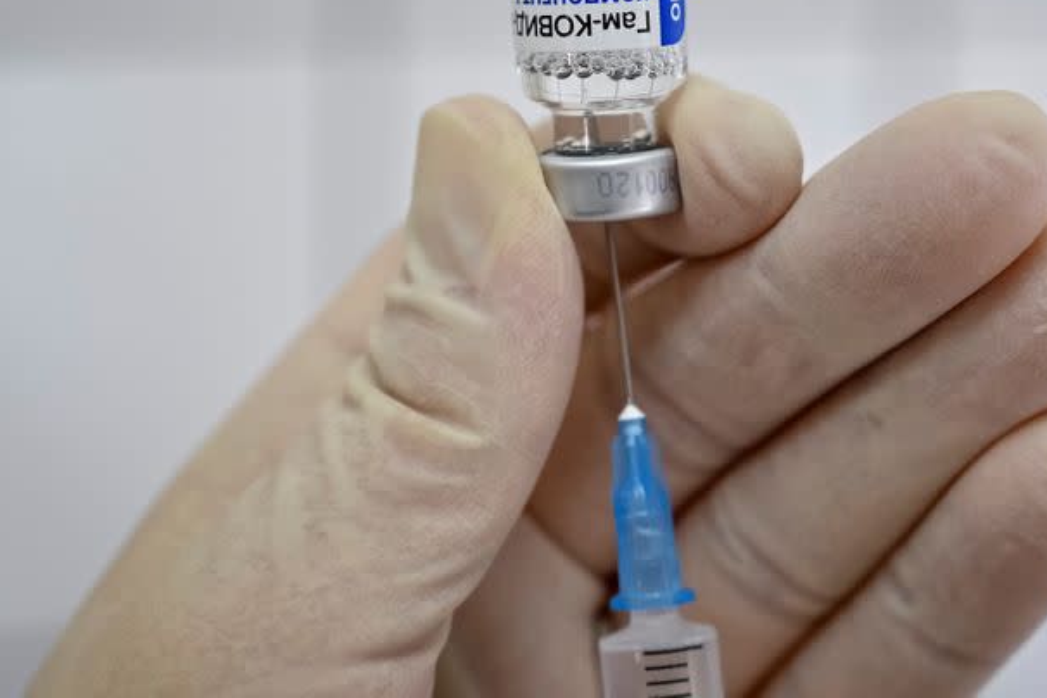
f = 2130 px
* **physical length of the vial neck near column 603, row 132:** 10 mm
